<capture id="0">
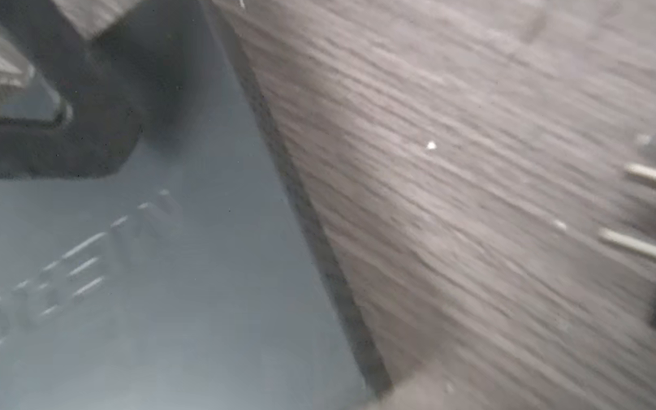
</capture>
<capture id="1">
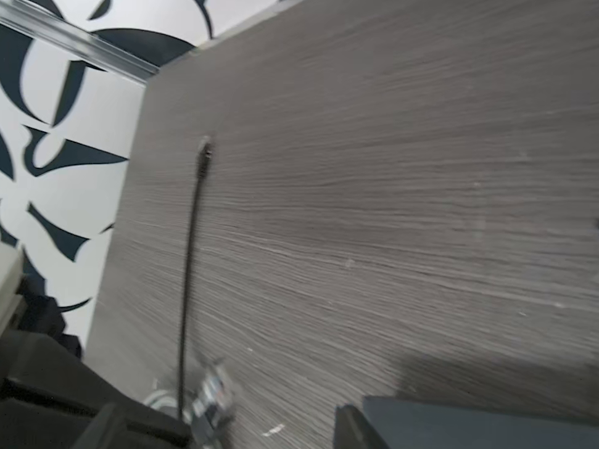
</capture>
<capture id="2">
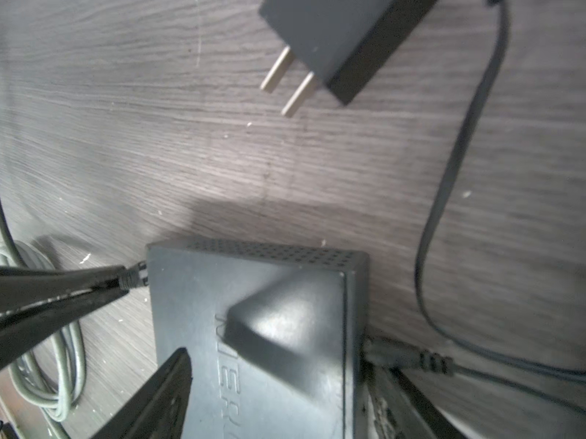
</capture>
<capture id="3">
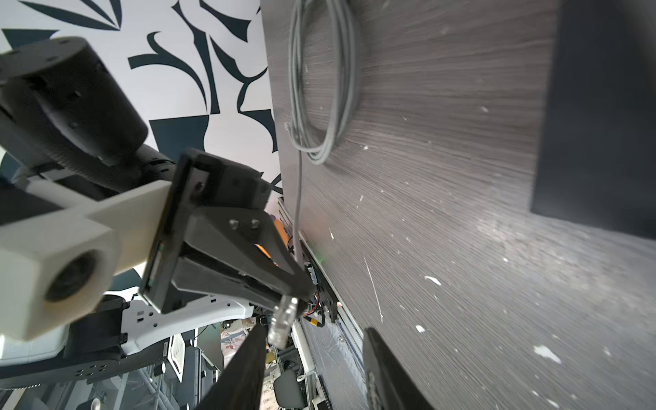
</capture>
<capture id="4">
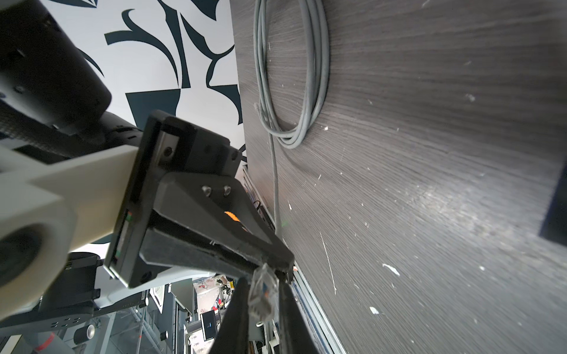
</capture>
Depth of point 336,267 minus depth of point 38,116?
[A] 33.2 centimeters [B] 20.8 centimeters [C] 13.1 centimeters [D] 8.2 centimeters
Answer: C
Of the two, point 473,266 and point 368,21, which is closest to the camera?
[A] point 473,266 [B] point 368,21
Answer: A
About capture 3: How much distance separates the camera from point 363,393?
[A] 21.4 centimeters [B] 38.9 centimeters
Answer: B
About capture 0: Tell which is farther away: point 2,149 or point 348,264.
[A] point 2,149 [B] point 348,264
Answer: B
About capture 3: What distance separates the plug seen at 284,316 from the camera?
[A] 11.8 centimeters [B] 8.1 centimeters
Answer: A
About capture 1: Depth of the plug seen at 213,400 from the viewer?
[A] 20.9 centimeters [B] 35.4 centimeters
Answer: B
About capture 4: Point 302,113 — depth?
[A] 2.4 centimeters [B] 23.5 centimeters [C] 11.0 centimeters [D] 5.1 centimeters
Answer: B
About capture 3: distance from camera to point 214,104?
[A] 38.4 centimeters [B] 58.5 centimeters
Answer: B
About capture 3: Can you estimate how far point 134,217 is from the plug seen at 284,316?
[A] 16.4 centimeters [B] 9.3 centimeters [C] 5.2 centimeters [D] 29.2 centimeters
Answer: B
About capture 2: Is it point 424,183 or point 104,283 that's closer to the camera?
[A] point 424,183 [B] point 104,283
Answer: A
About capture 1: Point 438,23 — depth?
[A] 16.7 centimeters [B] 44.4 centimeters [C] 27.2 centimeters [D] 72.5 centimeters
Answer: C
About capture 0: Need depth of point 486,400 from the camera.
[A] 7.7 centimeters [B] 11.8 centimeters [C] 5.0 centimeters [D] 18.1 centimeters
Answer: B
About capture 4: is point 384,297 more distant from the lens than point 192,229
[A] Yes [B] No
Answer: A
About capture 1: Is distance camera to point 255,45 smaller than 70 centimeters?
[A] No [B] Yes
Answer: B
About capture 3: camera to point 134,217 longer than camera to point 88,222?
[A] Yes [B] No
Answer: A
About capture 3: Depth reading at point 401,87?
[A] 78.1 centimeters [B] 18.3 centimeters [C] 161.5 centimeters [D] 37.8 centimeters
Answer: B
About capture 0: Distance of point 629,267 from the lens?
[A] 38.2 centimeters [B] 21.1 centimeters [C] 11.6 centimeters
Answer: C
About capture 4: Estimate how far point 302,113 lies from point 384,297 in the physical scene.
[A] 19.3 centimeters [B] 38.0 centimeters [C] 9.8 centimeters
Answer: A
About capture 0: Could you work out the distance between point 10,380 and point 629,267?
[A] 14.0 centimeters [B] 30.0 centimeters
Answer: A
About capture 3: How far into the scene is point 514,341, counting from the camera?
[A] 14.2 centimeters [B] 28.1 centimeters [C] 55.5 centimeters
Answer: A
